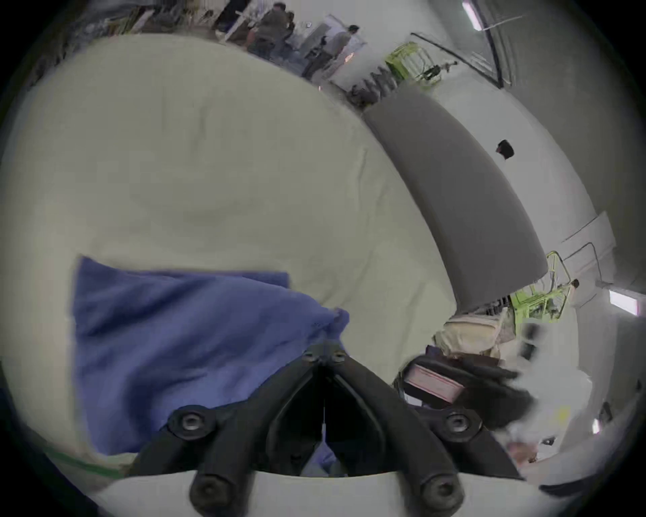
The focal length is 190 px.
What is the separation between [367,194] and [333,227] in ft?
0.799

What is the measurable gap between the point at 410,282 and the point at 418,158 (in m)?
0.824

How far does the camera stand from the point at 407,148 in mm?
958

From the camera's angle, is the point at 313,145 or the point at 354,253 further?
the point at 313,145

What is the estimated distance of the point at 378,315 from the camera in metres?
0.347

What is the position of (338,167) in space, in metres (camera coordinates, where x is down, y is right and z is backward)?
(-0.258, 0.043, -0.497)

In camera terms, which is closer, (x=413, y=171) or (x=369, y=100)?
(x=413, y=171)

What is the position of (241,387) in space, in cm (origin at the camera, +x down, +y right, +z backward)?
(9.7, -6.2, -11.5)

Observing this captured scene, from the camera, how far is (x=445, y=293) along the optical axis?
0.694 metres

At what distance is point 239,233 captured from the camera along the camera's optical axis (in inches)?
9.00

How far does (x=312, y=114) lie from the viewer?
0.582m

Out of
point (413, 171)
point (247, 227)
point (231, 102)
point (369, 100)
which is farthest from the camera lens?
point (369, 100)

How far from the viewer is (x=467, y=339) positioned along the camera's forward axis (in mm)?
653

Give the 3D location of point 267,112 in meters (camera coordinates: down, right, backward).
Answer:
(-0.386, -0.148, -0.395)

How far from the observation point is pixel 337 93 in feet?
14.902

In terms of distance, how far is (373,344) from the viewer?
0.310m

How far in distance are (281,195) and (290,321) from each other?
22.2 centimetres

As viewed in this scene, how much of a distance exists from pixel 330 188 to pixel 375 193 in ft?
0.806

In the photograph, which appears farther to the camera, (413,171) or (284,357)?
(413,171)

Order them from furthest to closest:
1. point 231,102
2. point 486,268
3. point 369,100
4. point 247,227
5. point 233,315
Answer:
point 369,100 → point 486,268 → point 231,102 → point 247,227 → point 233,315

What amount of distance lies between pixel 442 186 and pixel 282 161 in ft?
2.837

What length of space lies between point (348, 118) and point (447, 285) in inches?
41.18

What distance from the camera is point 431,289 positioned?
0.596 metres
